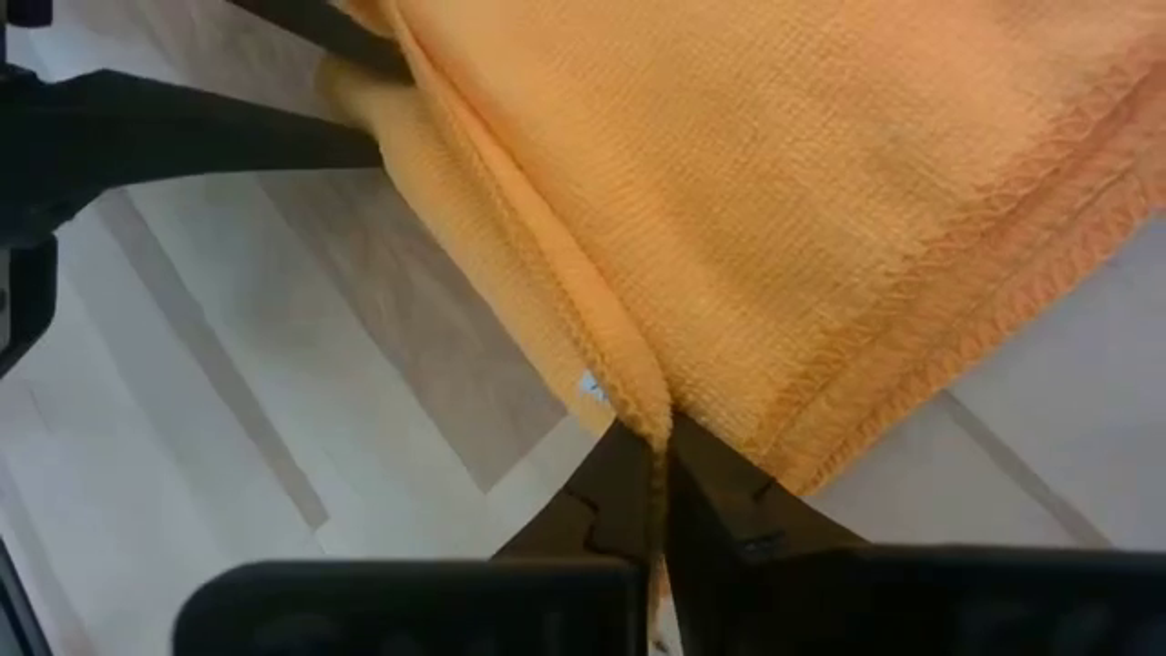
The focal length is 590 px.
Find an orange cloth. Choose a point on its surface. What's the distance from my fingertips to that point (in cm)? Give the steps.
Where the fingertips would meet: pixel (643, 432), depth ≈ 10.9 cm
Orange cloth: pixel (762, 197), depth ≈ 10.9 cm
Forward = object depth − fingertip depth = 10.9 − 10.9 = 0.0 cm
Right of the fingertips ≈ 2.2 cm
Down from the fingertips ≈ -4.3 cm
Straight-line distance = √(forward² + right² + down²) = √(0.0² + 2.2² + (-4.3)²) = 4.8 cm
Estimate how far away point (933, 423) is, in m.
0.11
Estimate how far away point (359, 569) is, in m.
0.04
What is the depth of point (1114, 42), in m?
0.09
